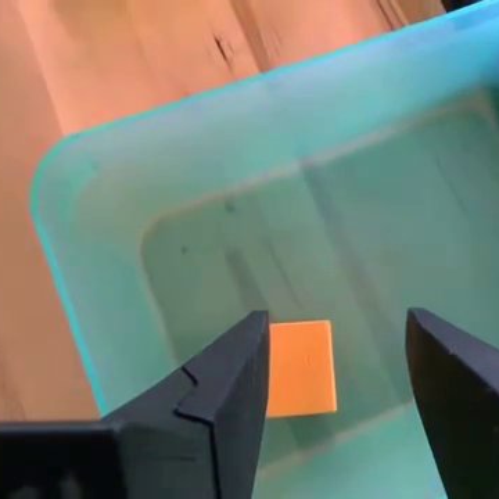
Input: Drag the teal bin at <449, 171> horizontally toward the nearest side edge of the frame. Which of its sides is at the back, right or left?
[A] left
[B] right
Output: [A]
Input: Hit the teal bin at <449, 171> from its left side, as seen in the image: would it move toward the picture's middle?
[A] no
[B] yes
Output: [A]
